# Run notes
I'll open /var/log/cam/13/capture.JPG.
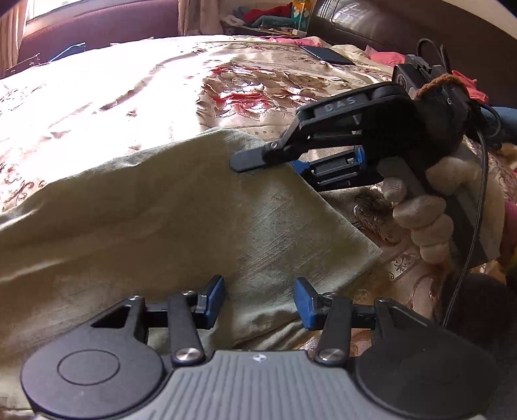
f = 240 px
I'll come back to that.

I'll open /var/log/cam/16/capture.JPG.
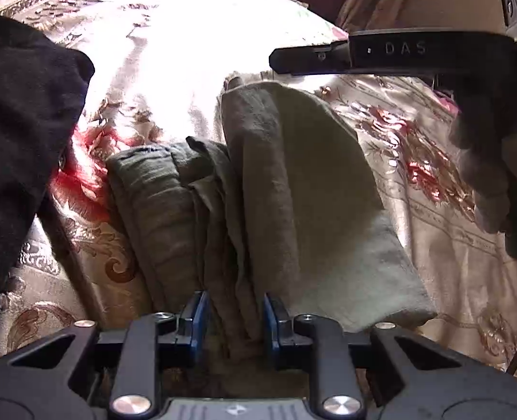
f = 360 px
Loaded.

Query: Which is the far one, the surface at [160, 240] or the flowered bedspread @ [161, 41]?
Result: flowered bedspread @ [161, 41]
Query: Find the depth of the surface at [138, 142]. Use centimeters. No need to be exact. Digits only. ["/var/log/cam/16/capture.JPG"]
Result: 26
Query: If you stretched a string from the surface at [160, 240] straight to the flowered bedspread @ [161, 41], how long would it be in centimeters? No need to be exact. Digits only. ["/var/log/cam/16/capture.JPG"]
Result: 30
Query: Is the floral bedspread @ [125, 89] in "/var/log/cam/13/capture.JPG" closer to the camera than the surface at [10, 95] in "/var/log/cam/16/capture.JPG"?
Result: no
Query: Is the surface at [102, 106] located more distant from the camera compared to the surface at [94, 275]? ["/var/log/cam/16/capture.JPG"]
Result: yes
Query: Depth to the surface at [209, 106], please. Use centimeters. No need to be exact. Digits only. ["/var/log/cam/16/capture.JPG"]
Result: 32
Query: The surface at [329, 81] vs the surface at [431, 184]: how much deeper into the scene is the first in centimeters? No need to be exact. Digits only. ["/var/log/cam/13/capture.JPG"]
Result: 36
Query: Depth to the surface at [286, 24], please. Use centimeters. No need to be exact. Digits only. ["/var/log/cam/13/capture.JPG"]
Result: 143
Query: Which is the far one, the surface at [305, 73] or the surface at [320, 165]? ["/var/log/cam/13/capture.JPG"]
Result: surface at [305, 73]
